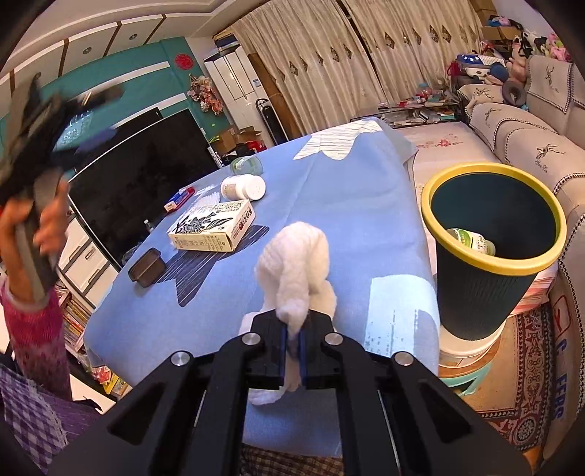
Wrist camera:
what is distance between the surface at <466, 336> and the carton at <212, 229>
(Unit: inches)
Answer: ~18.0 inches
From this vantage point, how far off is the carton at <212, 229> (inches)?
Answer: ~10.8 inches
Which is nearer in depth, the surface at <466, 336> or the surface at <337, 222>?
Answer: the surface at <337, 222>
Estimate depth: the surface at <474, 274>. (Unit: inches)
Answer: ~7.6 inches
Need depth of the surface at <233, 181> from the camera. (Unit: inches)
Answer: ~14.3 inches
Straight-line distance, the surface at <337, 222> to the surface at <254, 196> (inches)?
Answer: ~6.7 inches
